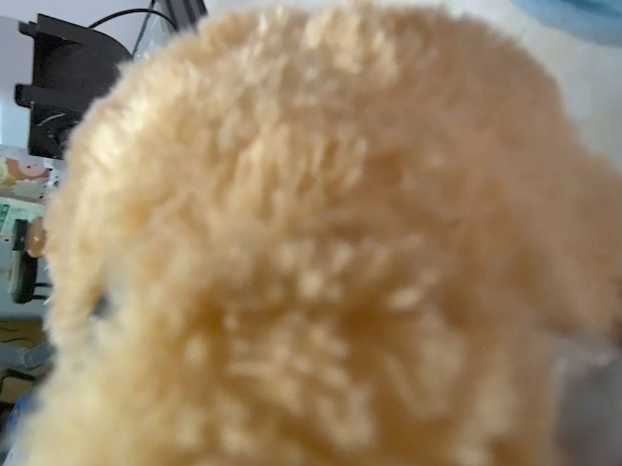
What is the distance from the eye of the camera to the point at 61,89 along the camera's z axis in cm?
27.1

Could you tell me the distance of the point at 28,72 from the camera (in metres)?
0.27

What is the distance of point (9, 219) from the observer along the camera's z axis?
0.67m

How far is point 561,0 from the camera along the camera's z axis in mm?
184

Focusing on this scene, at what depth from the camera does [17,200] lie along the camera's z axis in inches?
25.55

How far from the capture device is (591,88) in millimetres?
171

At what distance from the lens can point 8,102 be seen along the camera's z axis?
0.843ft

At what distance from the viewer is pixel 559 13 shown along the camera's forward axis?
0.18 meters

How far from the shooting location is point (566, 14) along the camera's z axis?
18.2 cm
